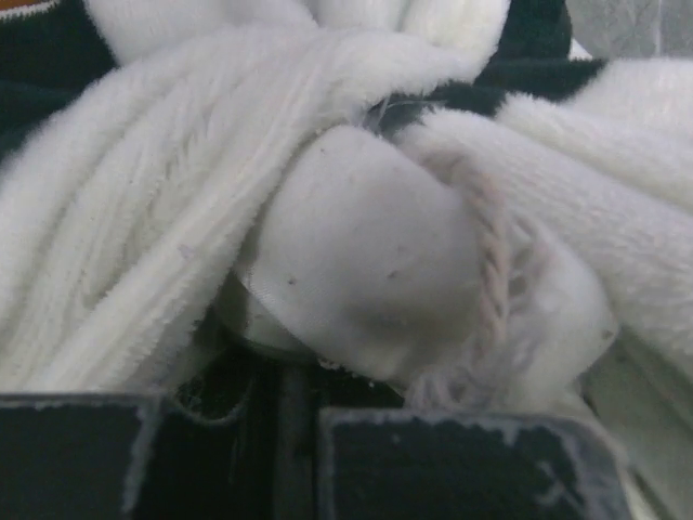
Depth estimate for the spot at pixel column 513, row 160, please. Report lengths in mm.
79

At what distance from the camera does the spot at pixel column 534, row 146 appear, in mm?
81

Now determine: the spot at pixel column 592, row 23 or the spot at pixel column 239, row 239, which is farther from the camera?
spot at pixel column 592, row 23

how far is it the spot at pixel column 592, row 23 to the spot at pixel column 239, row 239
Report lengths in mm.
282

